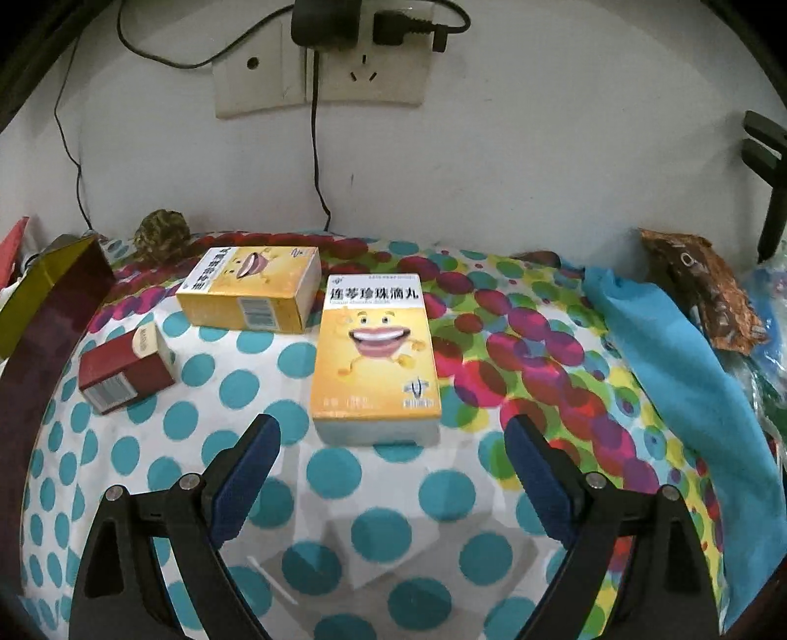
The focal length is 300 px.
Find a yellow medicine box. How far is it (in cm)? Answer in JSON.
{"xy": [376, 355], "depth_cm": 12.8}
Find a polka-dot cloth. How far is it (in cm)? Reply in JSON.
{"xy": [393, 531], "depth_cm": 10.4}
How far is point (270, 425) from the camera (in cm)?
9.9
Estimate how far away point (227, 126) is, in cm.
18.1
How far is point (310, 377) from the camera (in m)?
0.15
